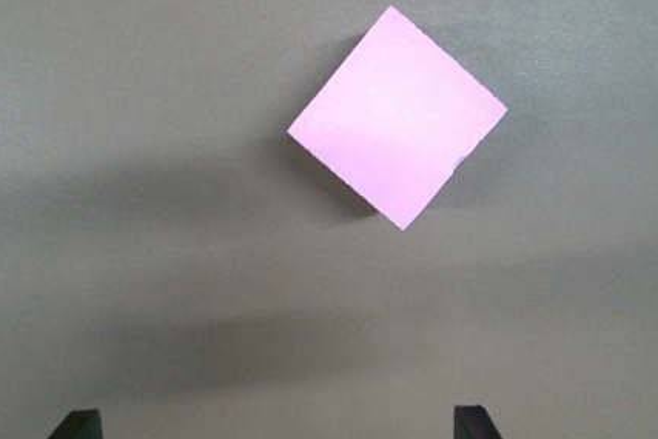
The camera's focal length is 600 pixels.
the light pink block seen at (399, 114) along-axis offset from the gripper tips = 7.3 cm
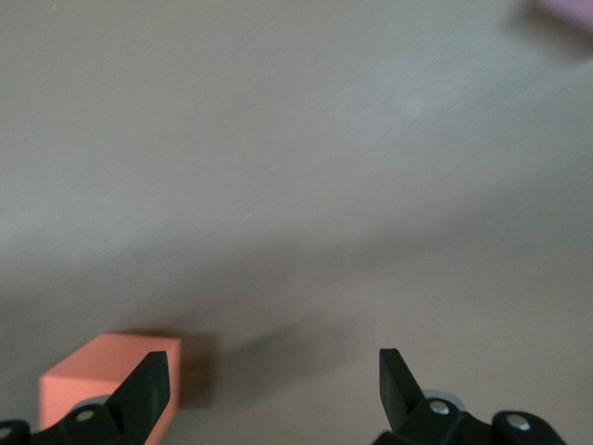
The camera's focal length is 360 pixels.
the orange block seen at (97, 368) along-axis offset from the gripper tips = 5.4 cm
